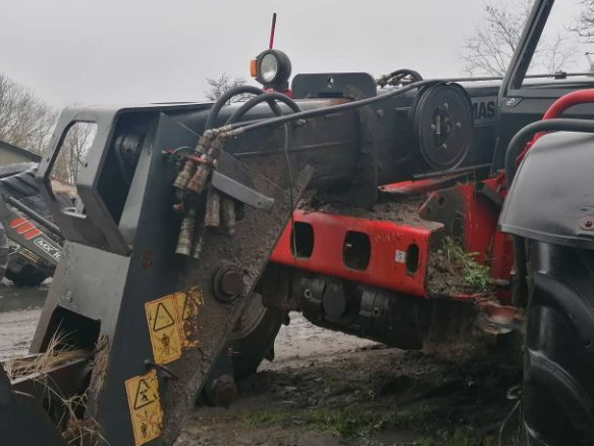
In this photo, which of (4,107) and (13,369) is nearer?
(13,369)

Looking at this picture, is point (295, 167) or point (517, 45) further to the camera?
point (517, 45)

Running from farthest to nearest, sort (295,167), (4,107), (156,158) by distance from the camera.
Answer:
(4,107) > (295,167) > (156,158)

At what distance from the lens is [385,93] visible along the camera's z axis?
344 cm

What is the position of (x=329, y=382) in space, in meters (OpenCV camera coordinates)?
(0.20, 0.99, 4.99)

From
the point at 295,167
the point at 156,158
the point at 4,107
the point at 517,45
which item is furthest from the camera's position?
the point at 4,107

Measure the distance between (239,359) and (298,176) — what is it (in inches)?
80.4

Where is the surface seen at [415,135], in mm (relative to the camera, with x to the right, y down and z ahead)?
(527, -390, 3549)

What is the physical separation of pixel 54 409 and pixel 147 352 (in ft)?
1.19

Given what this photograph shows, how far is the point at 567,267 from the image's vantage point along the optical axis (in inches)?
85.0

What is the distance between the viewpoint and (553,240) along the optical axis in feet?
6.89

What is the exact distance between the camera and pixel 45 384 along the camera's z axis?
2556 millimetres

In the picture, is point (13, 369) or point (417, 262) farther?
point (417, 262)

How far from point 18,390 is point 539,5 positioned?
2.76 meters

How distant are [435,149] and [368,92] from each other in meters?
0.44

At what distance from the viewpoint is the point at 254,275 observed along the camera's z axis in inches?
112

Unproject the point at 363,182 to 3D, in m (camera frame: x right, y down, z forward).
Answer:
(0.29, -0.18, 3.47)

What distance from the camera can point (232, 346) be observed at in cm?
472

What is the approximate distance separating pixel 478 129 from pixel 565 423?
2045 mm

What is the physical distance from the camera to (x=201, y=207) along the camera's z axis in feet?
8.61

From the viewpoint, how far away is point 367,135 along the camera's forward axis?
3.40m

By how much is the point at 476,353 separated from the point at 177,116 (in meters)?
1.63

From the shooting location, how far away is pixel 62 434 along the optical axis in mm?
2515
